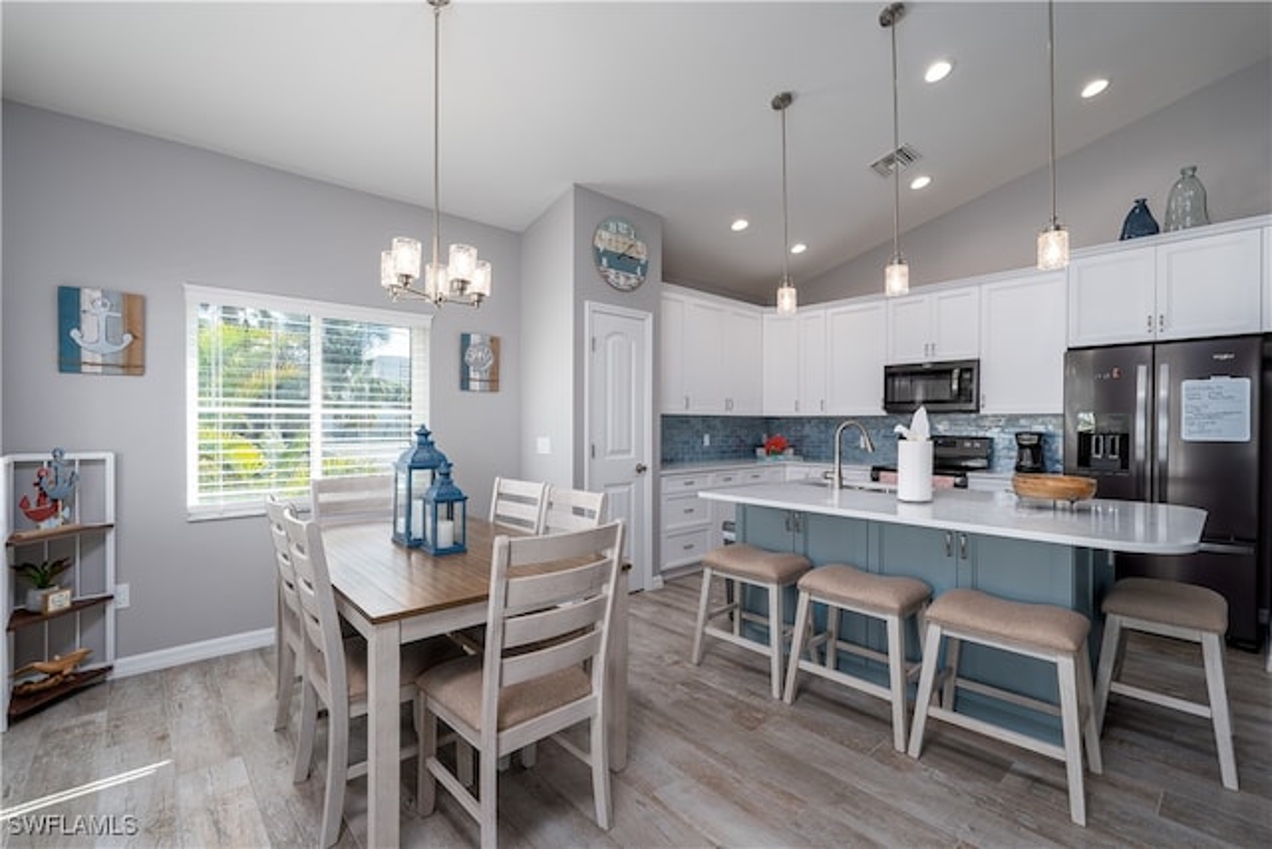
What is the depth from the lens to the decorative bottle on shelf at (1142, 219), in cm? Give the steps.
Edge pixels: (1140, 197), (1140, 238)
True size parallel to the image plane: about 26.8 cm
Size in pixels = 238 - 197 = 41 px
Focal length: about 540 px
Depth = focal length * true size / size in pixels = 540 * 26.8 / 41 = 353.0 cm
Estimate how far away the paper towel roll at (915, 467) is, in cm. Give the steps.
Edge pixels: (915, 439), (915, 503)
True size parallel to the image plane: about 27.9 cm
Size in pixels = 503 - 439 = 64 px
Depth = focal length * true size / size in pixels = 540 * 27.9 / 64 = 235.4 cm
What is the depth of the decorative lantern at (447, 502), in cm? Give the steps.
Edge pixels: (445, 460), (444, 555)
True size parallel to the image plane: about 37.1 cm
Size in pixels = sqrt((445 - 444)^2 + (555 - 460)^2) = 95 px
Depth = focal length * true size / size in pixels = 540 * 37.1 / 95 = 210.9 cm
